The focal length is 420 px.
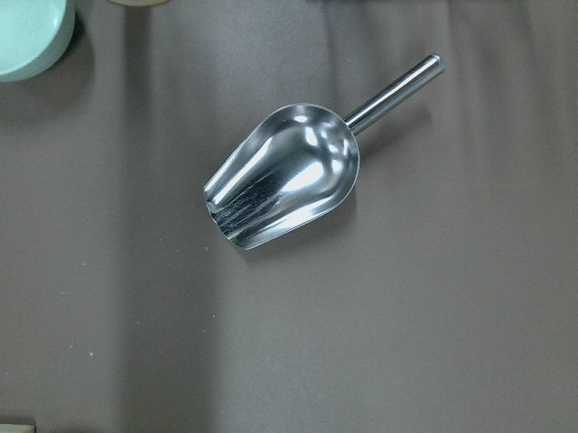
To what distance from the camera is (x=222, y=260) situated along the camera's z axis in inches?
15.13

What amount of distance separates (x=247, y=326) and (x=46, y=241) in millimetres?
202

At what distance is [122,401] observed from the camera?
377mm

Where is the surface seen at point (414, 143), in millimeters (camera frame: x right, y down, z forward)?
(116, -67, 390)

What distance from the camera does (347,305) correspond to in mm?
381

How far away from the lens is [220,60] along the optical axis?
1.298 feet

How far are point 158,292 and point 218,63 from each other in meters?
0.222

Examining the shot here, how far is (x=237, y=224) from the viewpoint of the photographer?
0.376 m

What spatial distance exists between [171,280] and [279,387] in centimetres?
13.9

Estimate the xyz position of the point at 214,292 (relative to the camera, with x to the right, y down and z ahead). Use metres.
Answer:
(-0.069, 0.071, 0.383)

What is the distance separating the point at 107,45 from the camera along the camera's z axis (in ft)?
1.301

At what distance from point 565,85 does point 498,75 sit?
64 millimetres

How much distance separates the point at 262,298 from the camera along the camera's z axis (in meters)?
0.382

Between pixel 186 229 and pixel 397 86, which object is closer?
pixel 397 86

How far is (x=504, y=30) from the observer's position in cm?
39.7

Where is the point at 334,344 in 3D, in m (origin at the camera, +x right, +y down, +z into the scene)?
(0.040, 0.117, 0.379)

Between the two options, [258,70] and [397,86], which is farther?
[258,70]

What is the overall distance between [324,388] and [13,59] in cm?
41.8

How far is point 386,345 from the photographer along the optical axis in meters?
0.379

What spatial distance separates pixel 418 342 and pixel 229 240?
0.640ft

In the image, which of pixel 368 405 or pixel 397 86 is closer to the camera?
pixel 397 86
